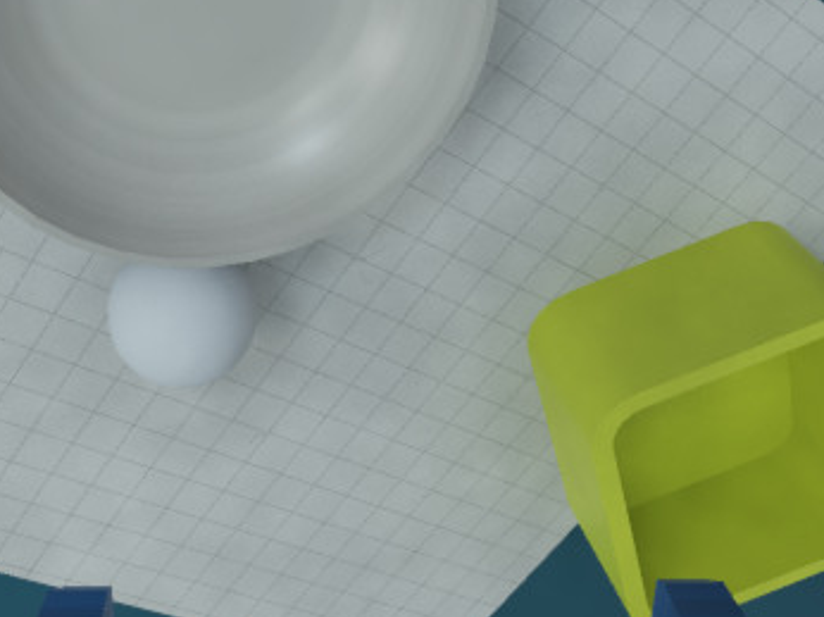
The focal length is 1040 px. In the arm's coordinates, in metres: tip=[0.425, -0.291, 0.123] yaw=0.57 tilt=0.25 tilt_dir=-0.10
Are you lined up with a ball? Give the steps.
Ball: pixel (182, 320)
Where the gripper would land: (196, 27)
Error right in the picture ≈ -0.012 m
Error up in the picture ≈ -0.067 m
Picture right, in the arm's axes = (cos(yaw), sin(yaw)) = (cos(0.57), sin(0.57)) = (0.842, 0.540)
Picture up, in the arm's axes = (-sin(yaw), cos(yaw)) = (-0.540, 0.842)
Move = error right × picture right + error up × picture up = -0.012 × (0.842, 0.540) + (-0.067) × (-0.540, 0.842) = (0.026, -0.063) m
New position = tip + move = (0.425, -0.291) + (0.026, -0.063) = (0.451, -0.354) m
Length of the move = √(0.026² + (-0.063)²) = 0.068 m
Lined up (within 0.02 m)? 0.068 ≥ 0.02, so no
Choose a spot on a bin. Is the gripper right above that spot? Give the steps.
Bin: pixel (732, 444)
Where the gripper would land: (196, 27)
Error right in the picture ≈ 0.199 m
Error up in the picture ≈ -0.192 m
Picture right, in the arm's axes = (cos(yaw), sin(yaw)) = (cos(0.57), sin(0.57)) = (0.842, 0.540)
Picture up, in the arm's axes = (-sin(yaw), cos(yaw)) = (-0.540, 0.842)
Move = error right × picture right + error up × picture up = 0.199 × (0.842, 0.540) + (-0.192) × (-0.540, 0.842) = (0.271, -0.054) m
New position = tip + move = (0.425, -0.291) + (0.271, -0.054) = (0.696, -0.345) m
Length of the move = √(0.271² + (-0.054)²) = 0.276 m
Lined up (within 0.02 m)? 0.276 ≥ 0.02, so no
